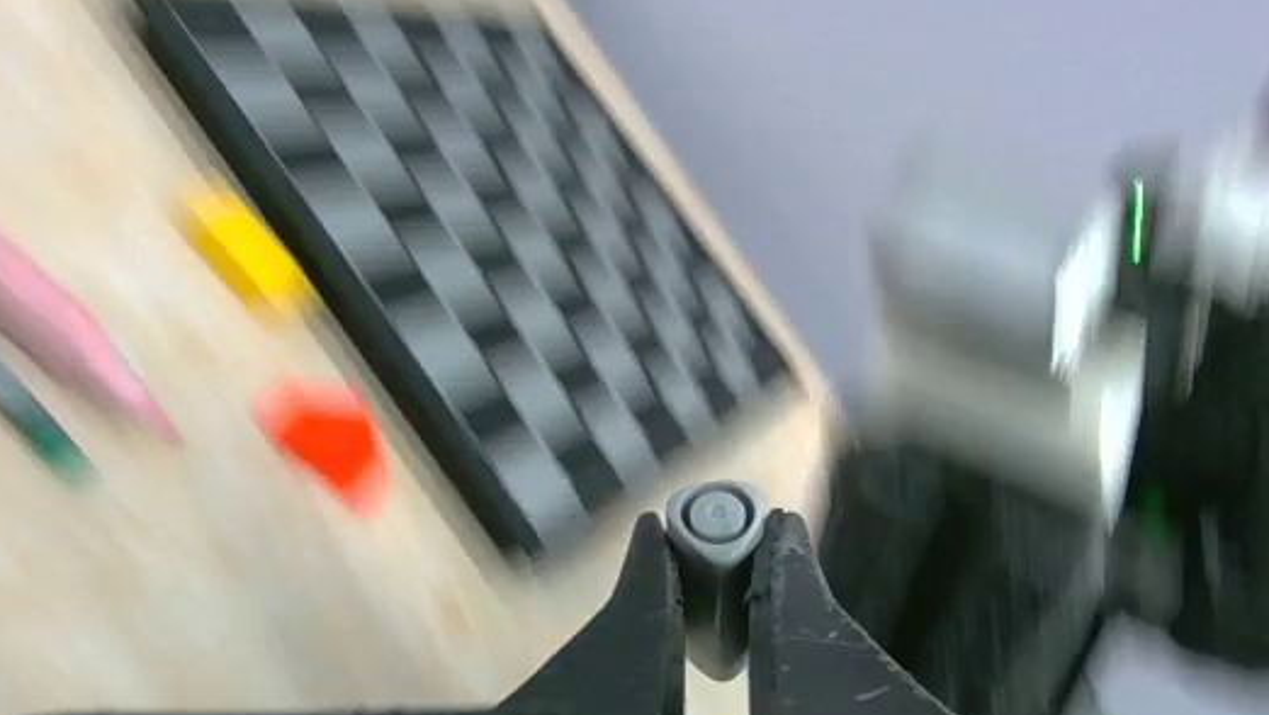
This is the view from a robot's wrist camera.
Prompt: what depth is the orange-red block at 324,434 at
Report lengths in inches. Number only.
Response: 15.8

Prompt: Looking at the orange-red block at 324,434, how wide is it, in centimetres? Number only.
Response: 3.2

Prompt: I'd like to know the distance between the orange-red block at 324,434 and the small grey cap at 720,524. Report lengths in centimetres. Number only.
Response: 30.9

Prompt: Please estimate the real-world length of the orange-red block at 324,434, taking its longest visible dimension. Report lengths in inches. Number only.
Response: 2.3

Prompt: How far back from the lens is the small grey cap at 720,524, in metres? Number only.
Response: 0.134

